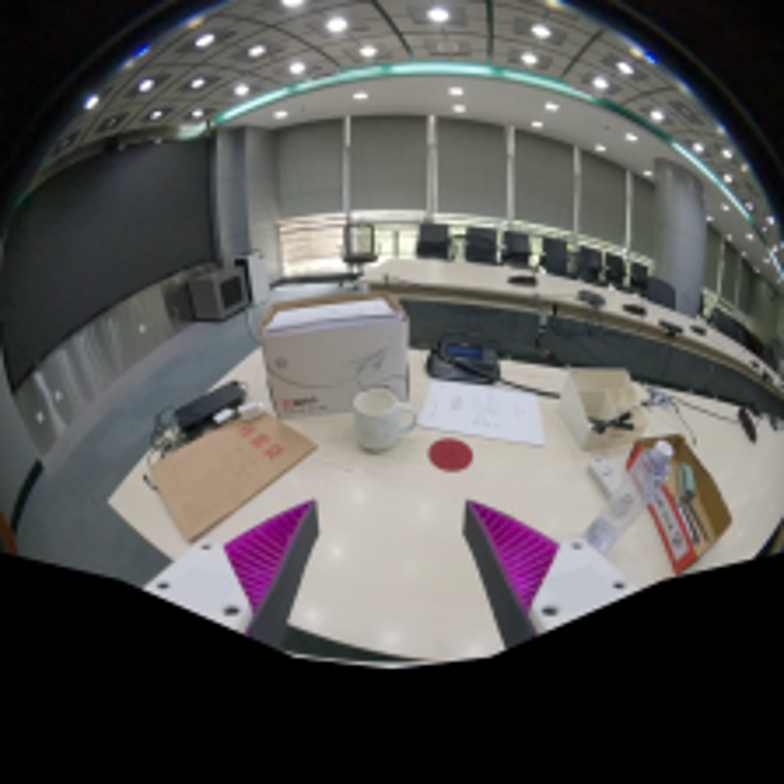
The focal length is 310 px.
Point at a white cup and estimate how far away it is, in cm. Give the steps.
Location: (379, 432)
Opposite edges: (385, 390), (385, 446)
Span in pixels = 446 - 390 = 56 px
True span ≈ 11.3 cm
Depth = focal length × true span / span in pixels = 310 × 11.3 / 56 = 62.6 cm
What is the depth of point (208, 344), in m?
3.08
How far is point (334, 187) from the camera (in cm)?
414.7
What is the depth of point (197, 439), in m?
0.61
